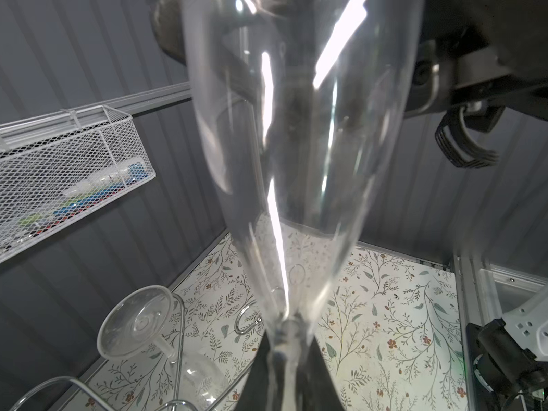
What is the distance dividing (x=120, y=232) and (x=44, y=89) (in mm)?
283

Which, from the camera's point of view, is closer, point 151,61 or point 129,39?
point 129,39

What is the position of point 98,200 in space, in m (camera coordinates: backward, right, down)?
(-0.390, -0.282, -0.008)

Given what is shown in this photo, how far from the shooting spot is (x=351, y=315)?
1.823 ft

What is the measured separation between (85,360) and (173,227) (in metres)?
0.332

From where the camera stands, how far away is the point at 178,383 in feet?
1.569

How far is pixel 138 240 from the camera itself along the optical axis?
23.61 inches

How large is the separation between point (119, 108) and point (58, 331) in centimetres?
43.9

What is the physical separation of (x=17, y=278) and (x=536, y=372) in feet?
2.843

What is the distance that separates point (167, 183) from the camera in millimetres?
638

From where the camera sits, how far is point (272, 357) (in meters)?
0.076

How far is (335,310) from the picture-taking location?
571 mm

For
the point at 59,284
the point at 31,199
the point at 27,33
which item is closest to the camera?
the point at 31,199

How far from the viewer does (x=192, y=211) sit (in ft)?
2.410

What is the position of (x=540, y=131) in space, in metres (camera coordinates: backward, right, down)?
(-0.437, 0.545, -0.143)

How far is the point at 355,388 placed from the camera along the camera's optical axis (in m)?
0.443
